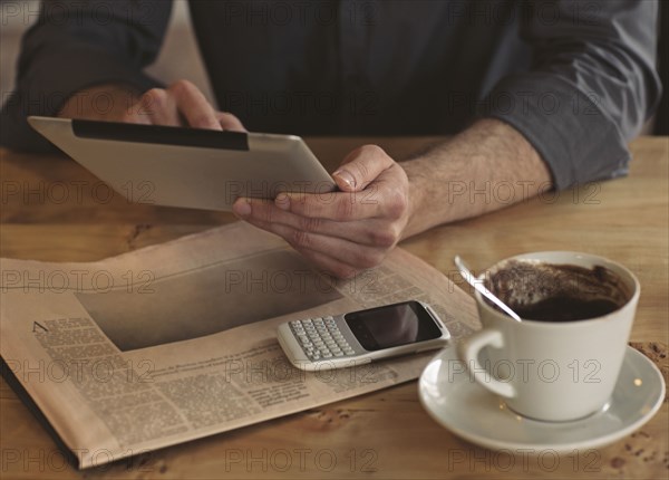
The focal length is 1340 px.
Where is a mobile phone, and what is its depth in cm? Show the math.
Pixel: (362, 336)
Endpoints: (282, 347), (443, 325)
Span in the image = √((443 - 282)² + (347 - 325)²) = 162 px
Real span ≈ 11.3 cm
Distance from the camera = focal length × real span / span in the image = 1340 × 11.3 / 162 = 93.5 cm
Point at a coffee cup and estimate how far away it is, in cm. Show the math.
Pixel: (552, 334)
Endpoints: (503, 405), (603, 258)
Span in the image = √((603 - 503)² + (405 - 258)²) = 178 px
Real span ≈ 11.0 cm
Distance from the camera = focal length × real span / span in the image = 1340 × 11.0 / 178 = 82.8 cm
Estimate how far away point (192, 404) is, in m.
0.871
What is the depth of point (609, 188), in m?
1.202
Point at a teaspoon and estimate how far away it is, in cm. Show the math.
Pixel: (482, 288)
Endpoints: (453, 259), (521, 320)
Span in the image = √((521 - 453)² + (320 - 259)²) = 91 px
Real span ≈ 5.9 cm
Distance from the camera = focal length × real span / span in the image = 1340 × 5.9 / 91 = 86.9 cm
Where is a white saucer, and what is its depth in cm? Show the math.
Pixel: (527, 432)
Endpoints: (423, 405), (657, 410)
Span in the image = √((657 - 423)² + (410 - 405)²) = 234 px
Real span ≈ 14.6 cm
Distance from the camera = focal length × real span / span in the image = 1340 × 14.6 / 234 = 83.6 cm
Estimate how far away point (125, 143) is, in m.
0.966
